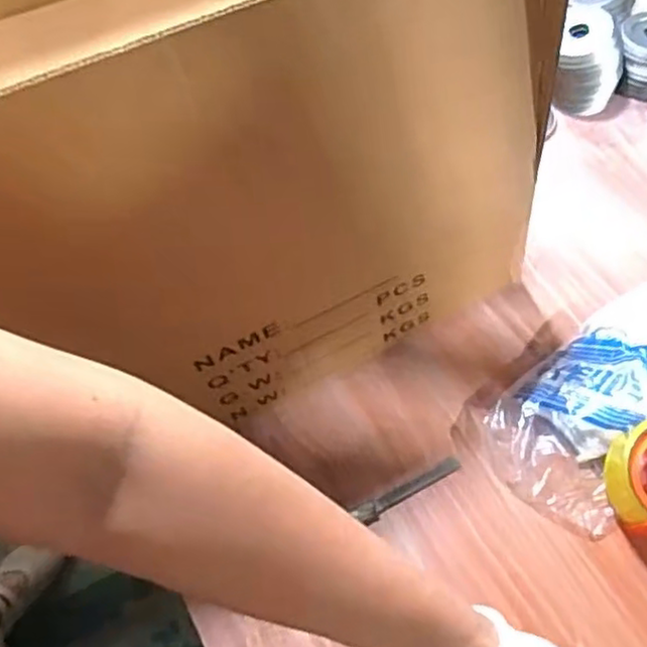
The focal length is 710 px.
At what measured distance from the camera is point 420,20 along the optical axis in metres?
0.421

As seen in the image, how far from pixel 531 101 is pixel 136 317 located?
0.315 meters

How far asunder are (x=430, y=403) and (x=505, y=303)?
0.430ft

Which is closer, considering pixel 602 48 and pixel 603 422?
pixel 603 422

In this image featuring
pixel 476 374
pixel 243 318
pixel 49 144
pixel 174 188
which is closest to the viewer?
pixel 49 144

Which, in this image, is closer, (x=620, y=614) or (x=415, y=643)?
(x=415, y=643)

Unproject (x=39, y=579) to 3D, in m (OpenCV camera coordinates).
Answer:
(-0.475, 0.440, 1.333)

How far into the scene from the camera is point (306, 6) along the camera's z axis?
388 mm

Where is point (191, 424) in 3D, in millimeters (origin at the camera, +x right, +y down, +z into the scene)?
(-58, 46, 338)

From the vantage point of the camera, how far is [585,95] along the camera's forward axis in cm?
79.9

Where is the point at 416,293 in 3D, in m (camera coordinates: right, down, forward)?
(0.083, -0.026, 0.618)

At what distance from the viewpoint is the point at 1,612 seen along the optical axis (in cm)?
129.7

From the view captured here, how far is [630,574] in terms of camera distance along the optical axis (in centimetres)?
55.5

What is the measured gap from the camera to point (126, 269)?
0.467 meters

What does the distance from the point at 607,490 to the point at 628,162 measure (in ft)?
1.293

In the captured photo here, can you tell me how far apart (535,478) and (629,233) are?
0.314 metres

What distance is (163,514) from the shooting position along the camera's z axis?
1.078 ft

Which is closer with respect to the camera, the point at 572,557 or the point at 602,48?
the point at 572,557

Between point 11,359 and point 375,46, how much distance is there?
0.272 meters

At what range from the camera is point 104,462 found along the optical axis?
317mm

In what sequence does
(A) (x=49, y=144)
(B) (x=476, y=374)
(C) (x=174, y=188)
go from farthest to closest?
1. (B) (x=476, y=374)
2. (C) (x=174, y=188)
3. (A) (x=49, y=144)

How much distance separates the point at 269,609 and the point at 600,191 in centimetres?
59.4

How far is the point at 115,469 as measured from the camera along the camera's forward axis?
320 millimetres
